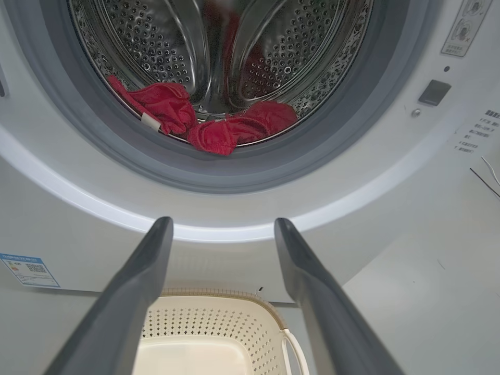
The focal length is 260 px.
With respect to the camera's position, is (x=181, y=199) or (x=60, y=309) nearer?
(x=181, y=199)

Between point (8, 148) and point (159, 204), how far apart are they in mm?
161

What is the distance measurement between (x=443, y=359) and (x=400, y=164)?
0.544 metres

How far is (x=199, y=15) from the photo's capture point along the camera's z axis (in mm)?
485

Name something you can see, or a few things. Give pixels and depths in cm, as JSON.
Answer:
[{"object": "washing machine", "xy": [51, 207], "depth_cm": 27.1}, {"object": "shiny perforated metal drum", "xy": [306, 46], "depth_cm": 51.8}]

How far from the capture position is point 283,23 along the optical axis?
1.623 feet

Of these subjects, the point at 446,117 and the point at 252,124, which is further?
the point at 252,124

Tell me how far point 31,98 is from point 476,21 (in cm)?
37.5

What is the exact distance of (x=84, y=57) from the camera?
0.242 m

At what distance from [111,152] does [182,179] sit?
0.258 feet

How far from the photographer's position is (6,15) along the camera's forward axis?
168mm

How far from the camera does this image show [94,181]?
275 millimetres

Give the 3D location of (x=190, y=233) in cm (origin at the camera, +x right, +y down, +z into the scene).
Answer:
(-8.0, 6.3, 33.2)

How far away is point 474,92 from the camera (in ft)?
0.775

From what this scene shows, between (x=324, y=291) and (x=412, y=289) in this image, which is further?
(x=412, y=289)

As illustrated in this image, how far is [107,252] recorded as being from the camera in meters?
0.335

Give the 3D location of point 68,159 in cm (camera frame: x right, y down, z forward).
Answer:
(-19.4, -2.9, 25.4)

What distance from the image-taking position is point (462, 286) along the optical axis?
73.4 centimetres
